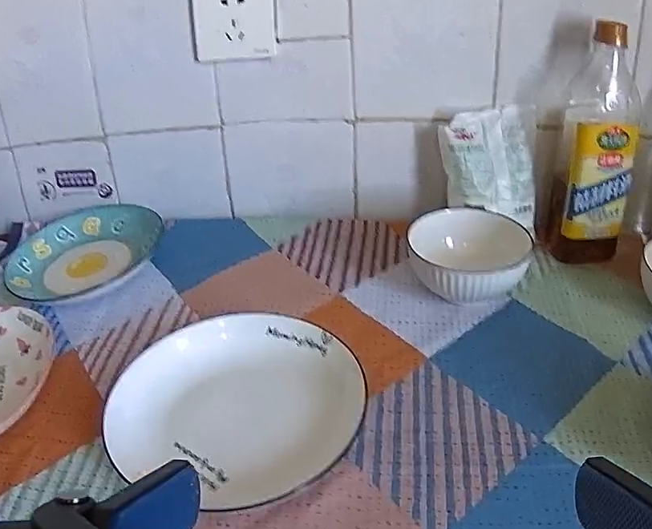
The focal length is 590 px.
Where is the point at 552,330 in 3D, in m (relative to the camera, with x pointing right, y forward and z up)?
(0.207, 0.516, -0.059)

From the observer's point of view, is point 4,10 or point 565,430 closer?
point 565,430

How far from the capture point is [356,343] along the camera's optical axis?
0.519m

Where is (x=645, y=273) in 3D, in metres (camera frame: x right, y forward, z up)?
(0.302, 0.509, -0.003)

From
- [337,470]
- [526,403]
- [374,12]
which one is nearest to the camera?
[337,470]

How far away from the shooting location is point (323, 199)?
0.698 m

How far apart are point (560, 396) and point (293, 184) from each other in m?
0.391

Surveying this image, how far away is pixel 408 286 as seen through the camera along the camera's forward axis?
1.930 ft

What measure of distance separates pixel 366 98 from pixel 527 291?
0.868ft

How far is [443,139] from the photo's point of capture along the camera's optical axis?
1.989 feet

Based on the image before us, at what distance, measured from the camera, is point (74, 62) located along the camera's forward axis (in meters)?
0.635

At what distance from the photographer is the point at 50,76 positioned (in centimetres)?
64.6

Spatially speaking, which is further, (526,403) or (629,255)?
(629,255)

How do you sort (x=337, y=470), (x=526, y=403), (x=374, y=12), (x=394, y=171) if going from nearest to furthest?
1. (x=337, y=470)
2. (x=526, y=403)
3. (x=374, y=12)
4. (x=394, y=171)

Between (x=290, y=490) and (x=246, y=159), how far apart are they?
41.5 cm

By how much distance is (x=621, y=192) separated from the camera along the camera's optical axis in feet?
1.860

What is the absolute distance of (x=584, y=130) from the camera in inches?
20.91

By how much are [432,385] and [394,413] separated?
44 mm

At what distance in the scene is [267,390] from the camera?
1.522ft

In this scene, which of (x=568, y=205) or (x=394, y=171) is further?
(x=394, y=171)

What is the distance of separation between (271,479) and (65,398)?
8.56 inches

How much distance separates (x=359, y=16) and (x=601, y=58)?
0.807ft

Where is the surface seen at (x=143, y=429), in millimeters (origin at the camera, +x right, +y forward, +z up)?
(-142, 427, -122)
